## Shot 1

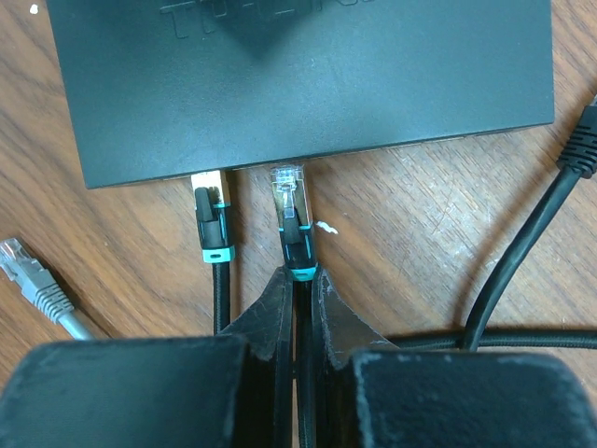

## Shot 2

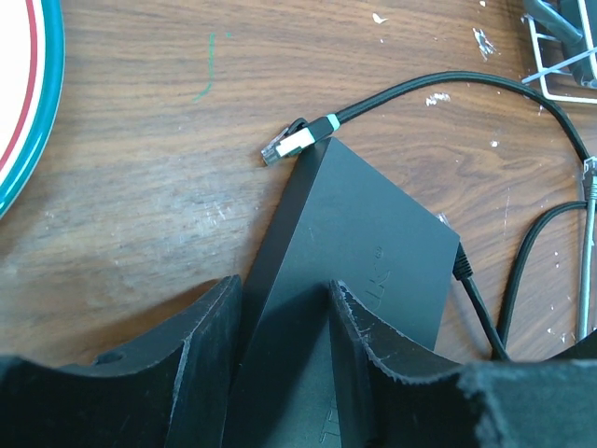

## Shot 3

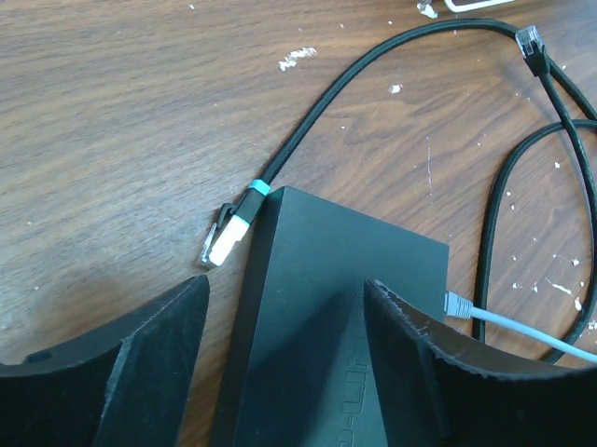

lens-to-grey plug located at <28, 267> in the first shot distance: 0.16 metres
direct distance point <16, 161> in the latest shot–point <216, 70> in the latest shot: 0.09 metres
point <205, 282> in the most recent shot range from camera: 0.15 metres
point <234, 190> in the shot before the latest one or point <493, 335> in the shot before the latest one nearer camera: Point <234, 190> in the shot before the latest one
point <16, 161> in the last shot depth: 0.13 metres
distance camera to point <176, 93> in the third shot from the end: 0.12 metres
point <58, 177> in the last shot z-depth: 0.13 metres
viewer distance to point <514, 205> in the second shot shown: 0.29 metres
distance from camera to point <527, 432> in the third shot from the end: 0.03 metres
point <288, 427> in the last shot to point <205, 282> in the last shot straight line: 0.06 metres
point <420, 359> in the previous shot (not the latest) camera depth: 0.07 metres
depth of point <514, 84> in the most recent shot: 0.29 metres
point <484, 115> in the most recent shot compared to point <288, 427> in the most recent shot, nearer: Point <288, 427> in the most recent shot
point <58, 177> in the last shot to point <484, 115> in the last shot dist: 0.27 metres
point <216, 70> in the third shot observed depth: 0.17 metres
